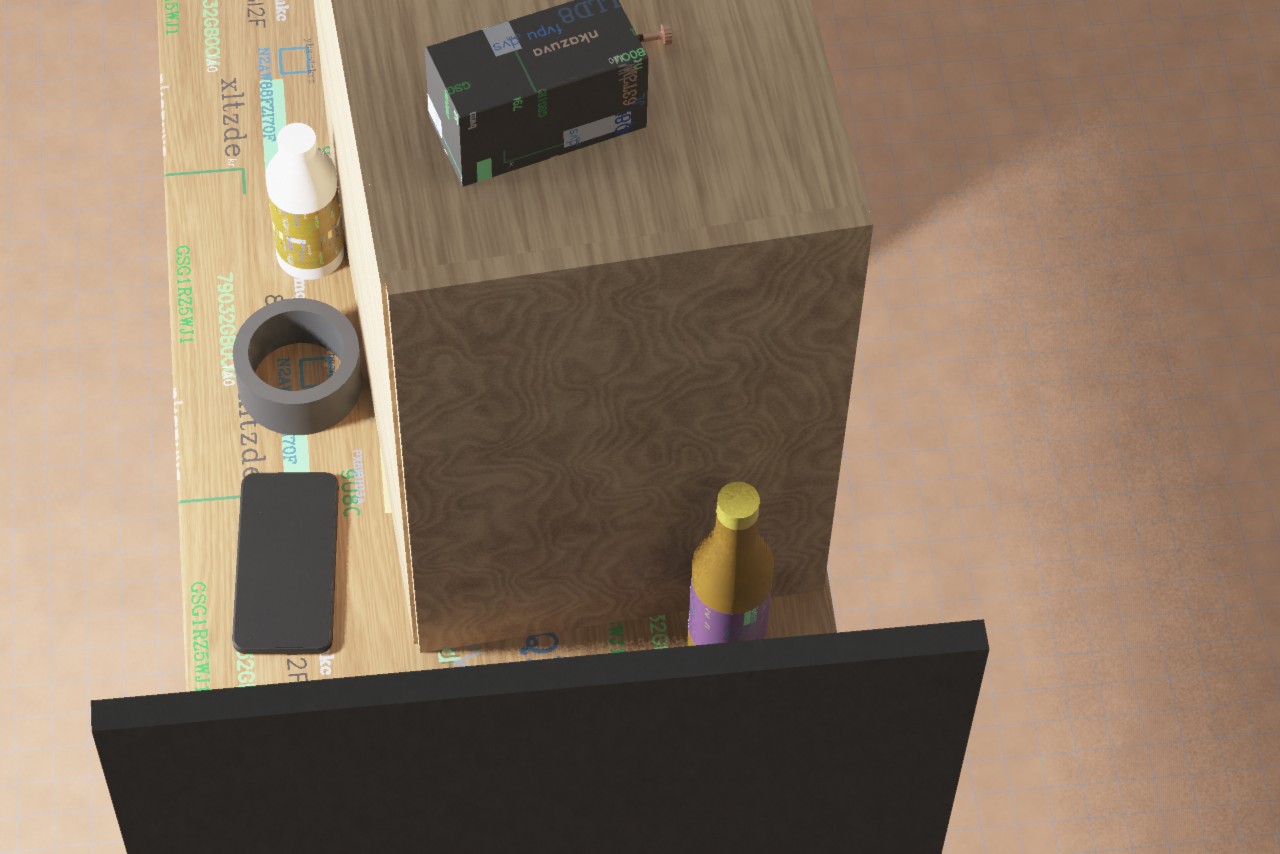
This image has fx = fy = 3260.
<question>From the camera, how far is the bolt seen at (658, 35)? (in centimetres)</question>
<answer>218 centimeters</answer>
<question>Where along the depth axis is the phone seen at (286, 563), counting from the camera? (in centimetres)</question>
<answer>253 centimeters</answer>
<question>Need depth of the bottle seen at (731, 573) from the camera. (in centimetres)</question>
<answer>236 centimeters</answer>
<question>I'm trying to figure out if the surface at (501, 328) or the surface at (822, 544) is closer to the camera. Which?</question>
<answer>the surface at (501, 328)</answer>
